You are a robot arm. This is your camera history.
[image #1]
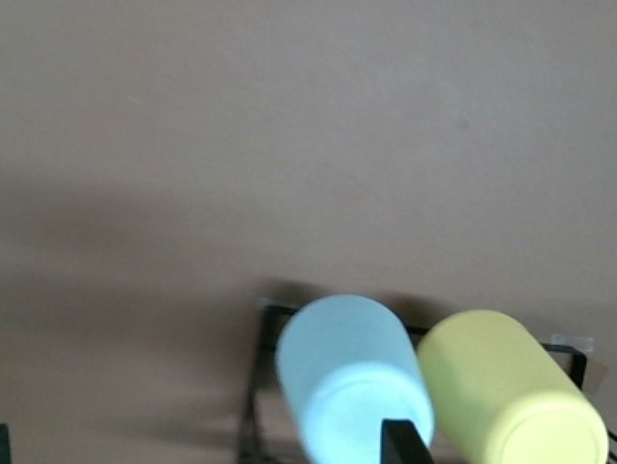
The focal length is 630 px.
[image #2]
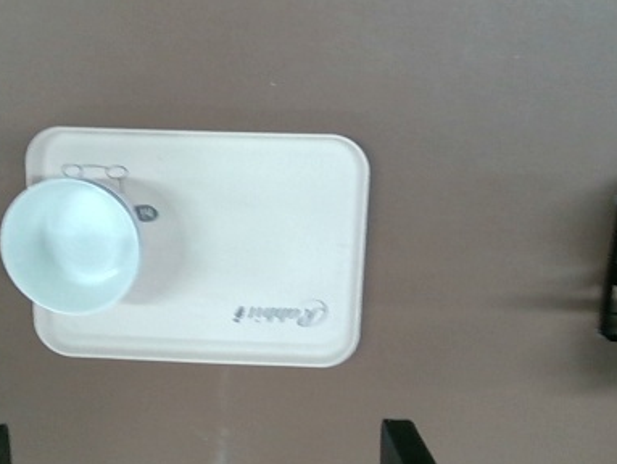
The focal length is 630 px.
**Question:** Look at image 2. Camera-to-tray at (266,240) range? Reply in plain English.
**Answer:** Its depth is about 57.4 cm.

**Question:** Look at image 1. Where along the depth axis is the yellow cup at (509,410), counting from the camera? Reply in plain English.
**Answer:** 28.5 cm.

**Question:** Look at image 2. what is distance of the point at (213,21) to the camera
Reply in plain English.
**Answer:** Roughly 52.1 cm from the viewpoint.

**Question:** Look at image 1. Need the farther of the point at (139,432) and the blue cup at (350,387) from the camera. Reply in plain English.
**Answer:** The point at (139,432) is more distant.

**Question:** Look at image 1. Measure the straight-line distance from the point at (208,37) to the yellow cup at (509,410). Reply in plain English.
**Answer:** Around 27.4 cm, point to point.

